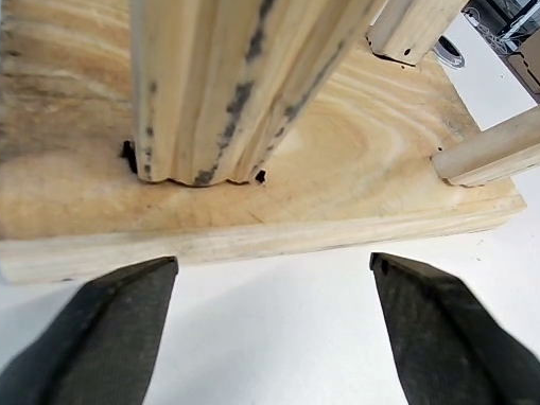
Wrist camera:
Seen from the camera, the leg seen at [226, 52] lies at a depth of 0.073 m.
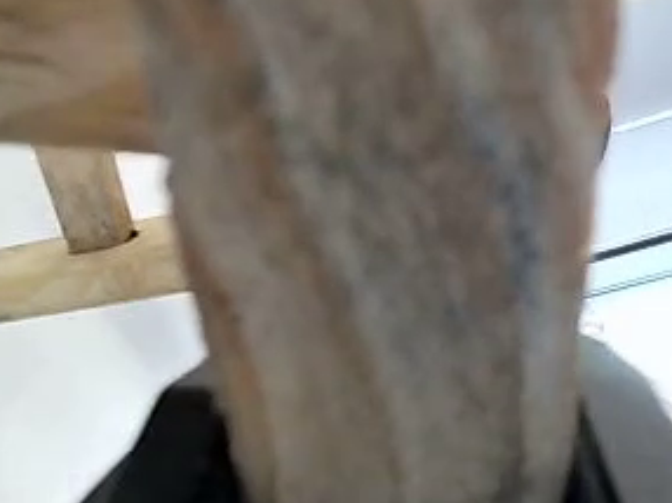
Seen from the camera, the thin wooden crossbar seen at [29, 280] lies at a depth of 0.173 m.
